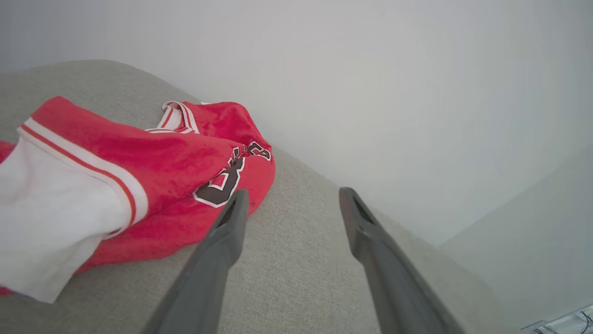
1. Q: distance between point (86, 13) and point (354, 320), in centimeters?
Roughly 73.2 centimeters.
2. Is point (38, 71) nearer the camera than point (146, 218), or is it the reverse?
Point (146, 218).
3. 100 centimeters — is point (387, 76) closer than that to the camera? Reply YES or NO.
YES.
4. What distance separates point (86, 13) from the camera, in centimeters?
Roughly 46.2 centimeters.
